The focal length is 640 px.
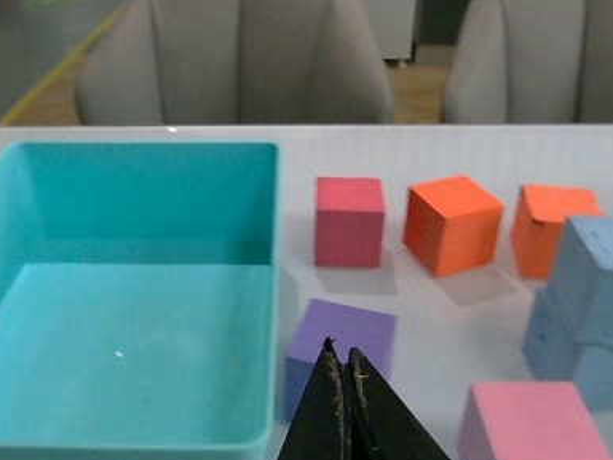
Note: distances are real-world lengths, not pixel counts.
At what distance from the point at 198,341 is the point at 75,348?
0.302 feet

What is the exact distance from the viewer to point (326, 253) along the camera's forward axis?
0.56 metres

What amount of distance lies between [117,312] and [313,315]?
7.10 inches

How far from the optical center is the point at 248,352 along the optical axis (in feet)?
1.56

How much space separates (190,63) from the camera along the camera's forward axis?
3.227ft

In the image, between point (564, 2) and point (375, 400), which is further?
point (564, 2)

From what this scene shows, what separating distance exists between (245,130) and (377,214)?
0.34m

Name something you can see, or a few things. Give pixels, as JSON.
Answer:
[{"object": "purple cube", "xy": [318, 336]}, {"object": "teal bin", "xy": [19, 454]}]

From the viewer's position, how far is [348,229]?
1.781 feet

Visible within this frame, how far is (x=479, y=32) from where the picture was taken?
0.96 metres

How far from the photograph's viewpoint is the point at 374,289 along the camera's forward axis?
0.54m

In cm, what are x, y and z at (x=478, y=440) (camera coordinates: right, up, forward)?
(9.4, -11.5, 35.9)

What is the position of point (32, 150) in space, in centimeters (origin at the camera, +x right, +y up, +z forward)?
(-23.6, 6.8, 53.3)

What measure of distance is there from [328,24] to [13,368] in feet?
2.22

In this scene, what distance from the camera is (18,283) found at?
530 millimetres

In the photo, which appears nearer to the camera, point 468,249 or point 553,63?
point 468,249

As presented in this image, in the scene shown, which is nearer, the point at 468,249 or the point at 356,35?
the point at 468,249

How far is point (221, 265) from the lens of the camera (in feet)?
1.84
